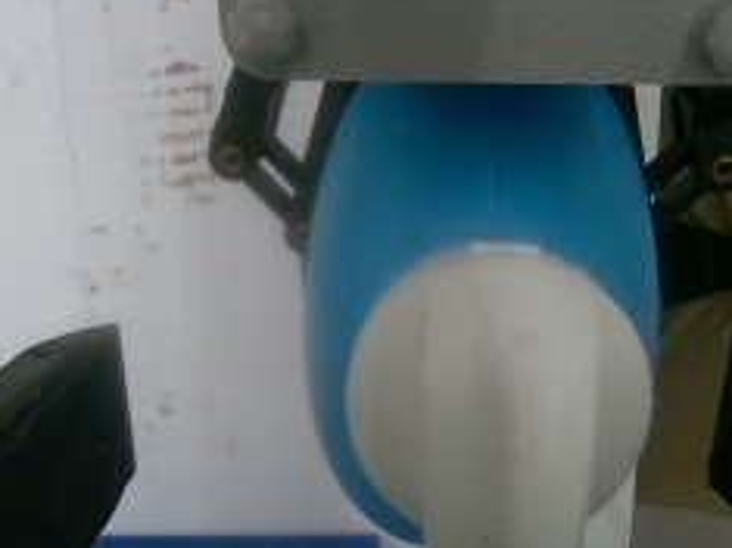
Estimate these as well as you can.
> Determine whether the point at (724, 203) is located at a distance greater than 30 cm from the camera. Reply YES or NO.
YES
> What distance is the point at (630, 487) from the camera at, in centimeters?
37 cm
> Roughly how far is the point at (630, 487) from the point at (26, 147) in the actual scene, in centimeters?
37 cm
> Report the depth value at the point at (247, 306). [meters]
0.36 m
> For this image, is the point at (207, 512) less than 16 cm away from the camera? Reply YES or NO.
NO
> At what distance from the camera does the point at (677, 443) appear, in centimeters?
50 cm
